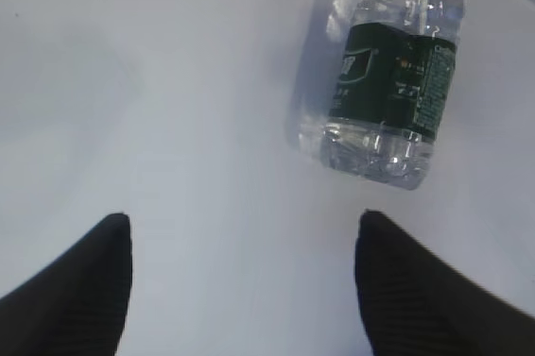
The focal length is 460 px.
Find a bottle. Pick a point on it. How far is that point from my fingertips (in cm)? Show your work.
Where the fingertips would meet: pixel (244, 246), depth ≈ 12.0 cm
Bottle: pixel (402, 43), depth ≈ 24.4 cm
Ahead = object depth - fingertip depth = 24.4 - 12.0 = 12.4 cm
Right of the fingertips ≈ 8.5 cm
Down from the fingertips ≈ -7.4 cm
Straight-line distance = √(ahead² + right² + down²) = √(12.4² + 8.5² + (-7.4)²) = 16.8 cm
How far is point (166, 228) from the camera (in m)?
0.294
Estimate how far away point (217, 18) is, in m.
0.299
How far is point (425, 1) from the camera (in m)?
0.246
